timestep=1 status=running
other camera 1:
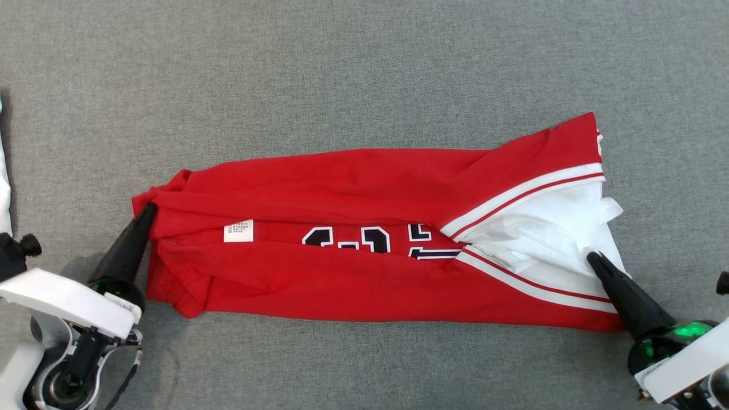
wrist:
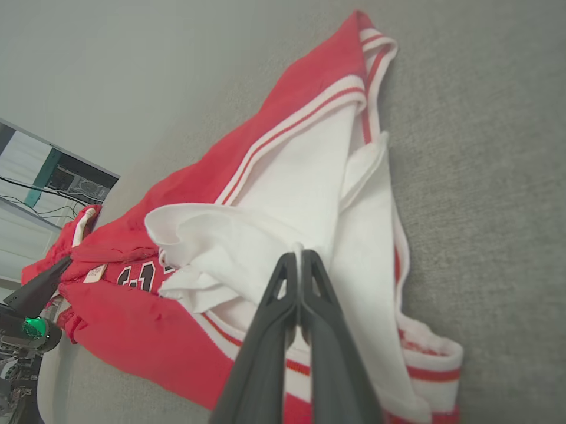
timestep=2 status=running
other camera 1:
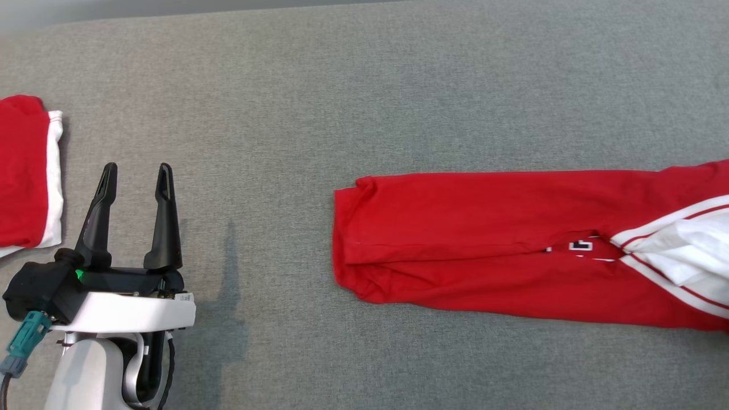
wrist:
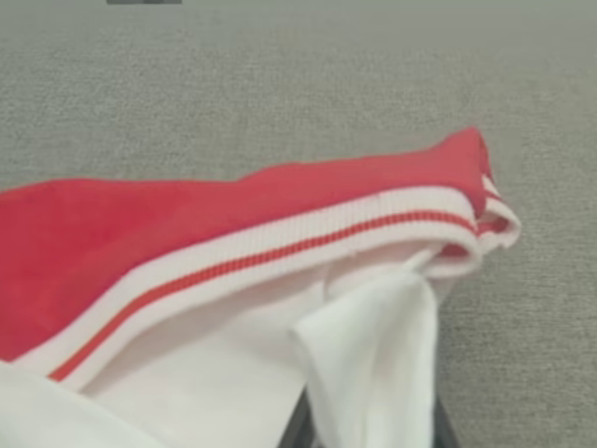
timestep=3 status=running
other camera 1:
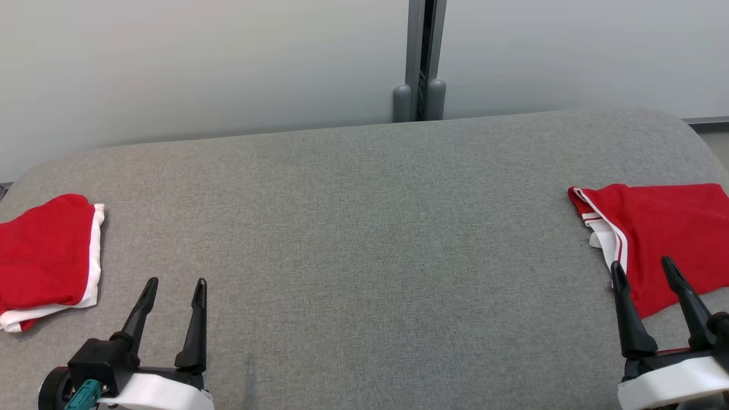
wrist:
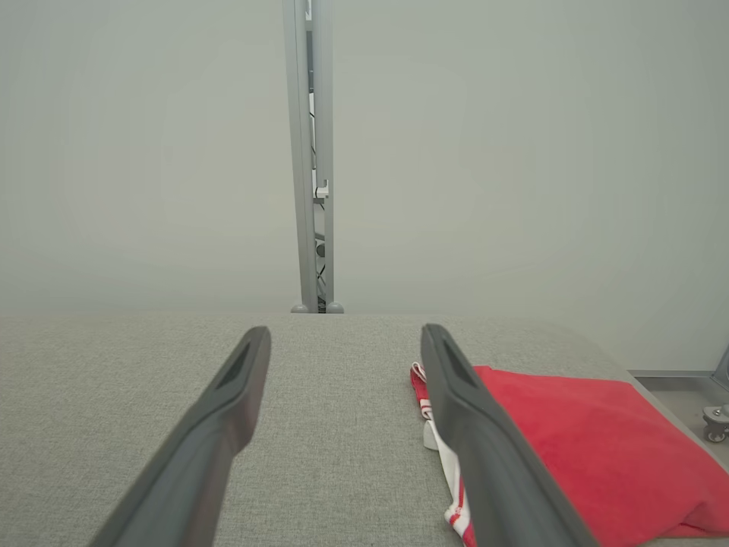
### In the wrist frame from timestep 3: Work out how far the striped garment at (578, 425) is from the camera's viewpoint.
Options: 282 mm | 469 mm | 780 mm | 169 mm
282 mm

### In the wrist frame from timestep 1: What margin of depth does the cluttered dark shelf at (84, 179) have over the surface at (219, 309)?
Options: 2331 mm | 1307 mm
1307 mm

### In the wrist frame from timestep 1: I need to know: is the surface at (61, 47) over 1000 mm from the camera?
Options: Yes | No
No

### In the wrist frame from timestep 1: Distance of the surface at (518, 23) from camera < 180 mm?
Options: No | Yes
Yes

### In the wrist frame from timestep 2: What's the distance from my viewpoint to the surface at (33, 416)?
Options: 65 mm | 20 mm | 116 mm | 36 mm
116 mm

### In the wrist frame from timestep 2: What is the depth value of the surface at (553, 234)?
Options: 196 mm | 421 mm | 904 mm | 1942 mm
196 mm

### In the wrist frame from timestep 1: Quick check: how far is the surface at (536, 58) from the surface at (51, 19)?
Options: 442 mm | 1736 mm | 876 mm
876 mm

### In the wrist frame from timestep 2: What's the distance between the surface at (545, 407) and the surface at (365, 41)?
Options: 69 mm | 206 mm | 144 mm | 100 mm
206 mm

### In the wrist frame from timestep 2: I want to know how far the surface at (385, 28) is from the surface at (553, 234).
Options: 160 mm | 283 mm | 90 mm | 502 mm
160 mm

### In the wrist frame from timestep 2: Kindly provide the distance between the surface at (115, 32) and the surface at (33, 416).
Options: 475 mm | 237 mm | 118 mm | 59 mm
237 mm

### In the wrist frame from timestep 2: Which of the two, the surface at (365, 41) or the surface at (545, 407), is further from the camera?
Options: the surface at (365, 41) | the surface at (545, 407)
the surface at (365, 41)

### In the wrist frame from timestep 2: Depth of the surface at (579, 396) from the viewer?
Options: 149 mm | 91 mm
149 mm

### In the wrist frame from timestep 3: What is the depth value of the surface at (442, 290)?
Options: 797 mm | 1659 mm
797 mm

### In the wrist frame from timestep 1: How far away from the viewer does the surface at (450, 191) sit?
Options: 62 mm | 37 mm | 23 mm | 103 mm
103 mm

